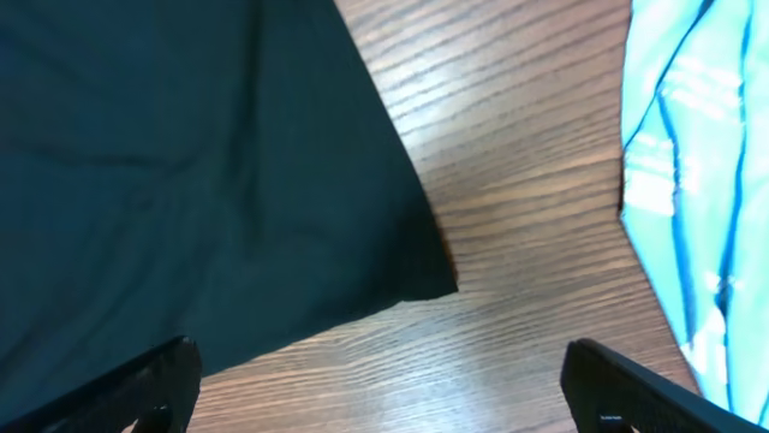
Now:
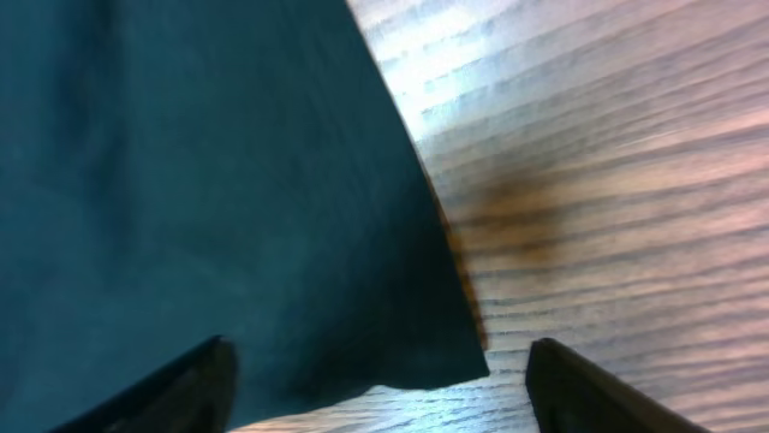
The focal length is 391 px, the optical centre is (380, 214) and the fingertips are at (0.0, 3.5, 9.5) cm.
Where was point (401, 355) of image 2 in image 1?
[413, 281]
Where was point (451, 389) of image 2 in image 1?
[438, 302]
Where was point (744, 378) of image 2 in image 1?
[581, 286]
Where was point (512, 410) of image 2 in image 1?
[470, 312]
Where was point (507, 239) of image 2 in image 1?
[465, 221]
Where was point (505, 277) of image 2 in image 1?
[465, 241]
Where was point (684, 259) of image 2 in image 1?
[551, 229]
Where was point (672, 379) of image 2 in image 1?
[549, 289]
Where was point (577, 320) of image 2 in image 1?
[501, 262]
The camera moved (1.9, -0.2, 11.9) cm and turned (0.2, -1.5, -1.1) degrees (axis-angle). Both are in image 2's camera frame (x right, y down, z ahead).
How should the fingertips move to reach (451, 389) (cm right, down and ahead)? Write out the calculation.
In image 1: (438, 302)
Lens distortion: small
Corrected for the turn = (438, 302) rotated by (-0.2, 1.5, 1.1) degrees = (447, 305)
Disparity in y = 305 - 389 = -84 px
Pixels from centre = 305 - 214 = 91 px
Depth = (focal length * move down - pixels from centre * move ahead) / disparity = (391 * (-0.2) - 91 * 11.9) / (-84) = (-78.2 - 1082.9) / (-84) = -1161.1 / (-84) = 13.8 cm
Right of the camera = (x - centre x) * depth / focal length = (451 - 380) * 13.8 / 391 = 2.5 cm
Down from the camera = (y - centre y) * depth / focal length = (389 - 214) * 13.8 / 391 = 6.2 cm
Offset = (right, down, depth) - fingertips = (2.5, 6.2, 13.8) - (0.0, 3.5, 9.5) = (2.5, 2.7, 4.3) cm
Would the fingertips close on that exact spot? no
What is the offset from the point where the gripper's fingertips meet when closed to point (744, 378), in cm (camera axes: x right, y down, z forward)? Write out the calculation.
In image 1: (581, 286)
Lens distortion: small
Corrected for the turn = (581, 286) rotated by (-0.2, 1.5, 1.1) degrees = (593, 292)
Disparity in x = 593 - 744 = -151 px
Pixels from centre = 593 - 380 = 213 px
Depth = (focal length * move right - pixels from centre * move ahead) / disparity = (391 * 1.9 - 213 * 11.9) / (-151) = (742.9 - 2534.7) / (-151) = -1791.8 / (-151) = 11.9 cm
Right of the camera = (x - centre x) * depth / focal length = (744 - 380) * 11.9 / 391 = 11.1 cm
Down from the camera = (y - centre y) * depth / focal length = (378 - 214) * 11.9 / 391 = 5.0 cm
Offset = (right, down, depth) - fingertips = (11.1, 5.0, 11.9) - (0.0, 3.5, 9.5) = (11.1, 1.5, 2.4) cm
Would the fingertips close on that exact spot? no
